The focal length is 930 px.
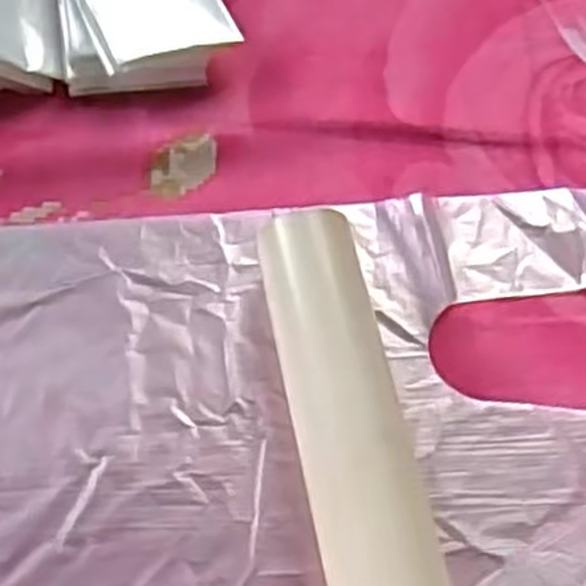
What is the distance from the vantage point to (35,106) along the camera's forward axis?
1.396 feet

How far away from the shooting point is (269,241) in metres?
0.365

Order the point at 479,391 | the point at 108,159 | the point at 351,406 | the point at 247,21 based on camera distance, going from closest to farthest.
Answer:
the point at 351,406 → the point at 479,391 → the point at 108,159 → the point at 247,21

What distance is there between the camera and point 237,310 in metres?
0.378

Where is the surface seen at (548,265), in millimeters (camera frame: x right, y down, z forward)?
(107, -12, 391)

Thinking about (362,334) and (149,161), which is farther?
(149,161)

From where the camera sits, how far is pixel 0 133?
41.6cm

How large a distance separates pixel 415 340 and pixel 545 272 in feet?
0.213

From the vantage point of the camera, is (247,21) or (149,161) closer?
(149,161)

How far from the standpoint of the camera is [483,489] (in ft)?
1.135

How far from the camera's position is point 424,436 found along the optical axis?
1.163 feet

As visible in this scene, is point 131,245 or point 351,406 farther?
point 131,245

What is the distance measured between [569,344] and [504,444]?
0.175ft

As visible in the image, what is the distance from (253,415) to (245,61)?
18.0 cm

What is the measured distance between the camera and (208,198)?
40.7 centimetres

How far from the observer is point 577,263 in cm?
39.0

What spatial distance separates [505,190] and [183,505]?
0.646 feet

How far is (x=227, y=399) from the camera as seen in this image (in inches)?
14.15

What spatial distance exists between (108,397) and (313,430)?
8.4 cm

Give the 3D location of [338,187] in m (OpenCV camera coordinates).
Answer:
(0.020, -0.047, 0.412)

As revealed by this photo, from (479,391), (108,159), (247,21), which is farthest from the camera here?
(247,21)

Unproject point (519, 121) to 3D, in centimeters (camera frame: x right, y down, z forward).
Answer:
(10.6, -8.0, 43.2)

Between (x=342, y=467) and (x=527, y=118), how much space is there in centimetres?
20.3
